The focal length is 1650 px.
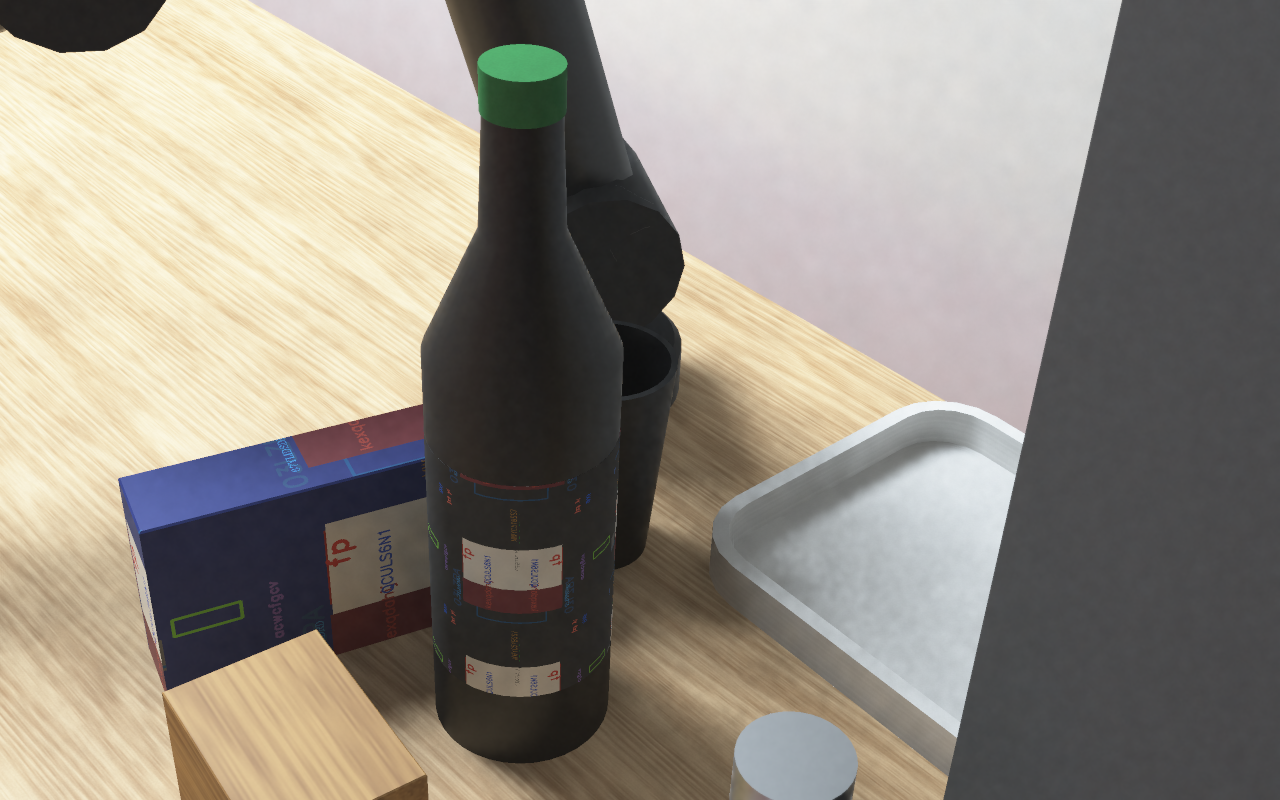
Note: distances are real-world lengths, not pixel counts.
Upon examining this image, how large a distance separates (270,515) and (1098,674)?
415mm

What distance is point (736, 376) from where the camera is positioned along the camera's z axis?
93.5 centimetres

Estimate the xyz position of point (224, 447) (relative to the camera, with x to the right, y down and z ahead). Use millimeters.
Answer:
(-217, 25, 863)

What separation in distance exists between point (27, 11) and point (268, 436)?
10.65 inches

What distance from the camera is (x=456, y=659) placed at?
67.4cm

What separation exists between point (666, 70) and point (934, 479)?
439 mm

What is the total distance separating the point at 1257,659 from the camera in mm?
273

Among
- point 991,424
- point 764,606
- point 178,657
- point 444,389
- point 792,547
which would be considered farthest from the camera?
point 991,424

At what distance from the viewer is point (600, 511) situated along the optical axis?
0.637 meters

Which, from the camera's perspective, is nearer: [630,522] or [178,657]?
[178,657]

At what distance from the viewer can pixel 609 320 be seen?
61.2 cm

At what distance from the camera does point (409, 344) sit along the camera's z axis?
947 millimetres

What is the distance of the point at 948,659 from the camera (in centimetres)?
75.3

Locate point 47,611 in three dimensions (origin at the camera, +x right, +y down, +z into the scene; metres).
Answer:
(-0.272, 0.097, 0.758)

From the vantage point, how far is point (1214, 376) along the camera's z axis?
0.291 m

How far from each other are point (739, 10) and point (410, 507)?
1.700 ft

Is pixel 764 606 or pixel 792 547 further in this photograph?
pixel 792 547
